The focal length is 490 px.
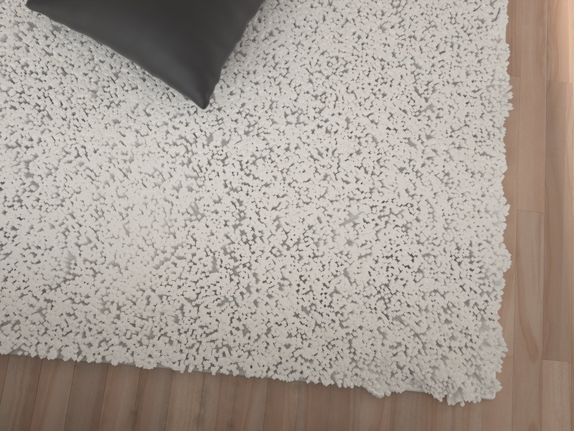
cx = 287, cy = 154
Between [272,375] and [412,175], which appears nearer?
[272,375]

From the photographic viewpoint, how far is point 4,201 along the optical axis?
1336 mm

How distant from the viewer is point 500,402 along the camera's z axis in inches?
54.0

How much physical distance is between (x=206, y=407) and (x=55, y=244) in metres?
0.59

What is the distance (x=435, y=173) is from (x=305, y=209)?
1.30 ft

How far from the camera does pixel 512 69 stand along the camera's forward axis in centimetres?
154

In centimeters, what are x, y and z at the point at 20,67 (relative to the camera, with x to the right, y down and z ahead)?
(-75, -24, 139)

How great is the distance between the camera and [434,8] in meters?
1.52

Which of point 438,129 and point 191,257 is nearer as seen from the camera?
point 191,257

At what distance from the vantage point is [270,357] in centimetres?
131

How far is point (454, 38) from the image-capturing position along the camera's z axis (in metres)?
1.51

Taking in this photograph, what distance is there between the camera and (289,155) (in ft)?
4.63

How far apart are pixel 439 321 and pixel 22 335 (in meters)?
1.11

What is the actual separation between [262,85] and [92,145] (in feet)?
1.65

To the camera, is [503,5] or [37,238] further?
[503,5]

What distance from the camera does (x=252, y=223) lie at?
1.37 m

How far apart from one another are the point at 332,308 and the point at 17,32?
3.86 ft

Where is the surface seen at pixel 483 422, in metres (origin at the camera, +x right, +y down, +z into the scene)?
(0.54, 0.74, 1.36)

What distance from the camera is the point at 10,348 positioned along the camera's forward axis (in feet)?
4.16

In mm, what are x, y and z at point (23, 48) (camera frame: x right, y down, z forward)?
(-747, -299, 1397)

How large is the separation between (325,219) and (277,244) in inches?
6.0
